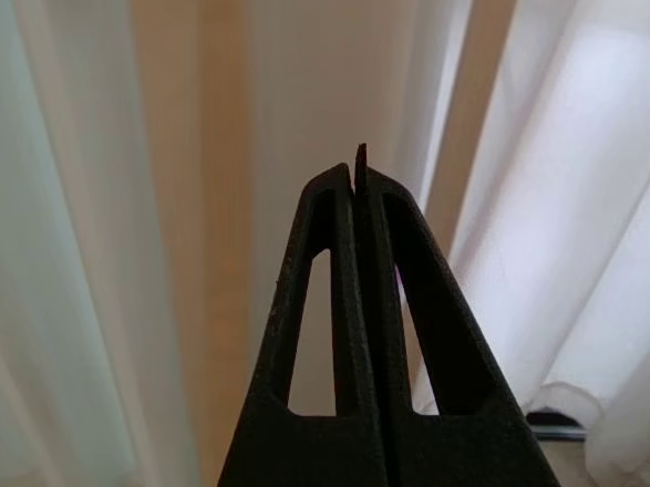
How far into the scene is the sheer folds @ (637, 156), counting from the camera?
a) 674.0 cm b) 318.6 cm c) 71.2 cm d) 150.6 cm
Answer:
c)
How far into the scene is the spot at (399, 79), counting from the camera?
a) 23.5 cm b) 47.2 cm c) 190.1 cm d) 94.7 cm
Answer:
b)
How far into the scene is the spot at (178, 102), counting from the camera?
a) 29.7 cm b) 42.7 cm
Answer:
b)
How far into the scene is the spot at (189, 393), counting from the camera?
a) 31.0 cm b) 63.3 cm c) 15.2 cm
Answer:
b)
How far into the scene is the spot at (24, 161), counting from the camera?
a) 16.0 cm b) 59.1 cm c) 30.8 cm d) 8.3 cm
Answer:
b)
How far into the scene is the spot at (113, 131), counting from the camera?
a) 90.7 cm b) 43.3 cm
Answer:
b)
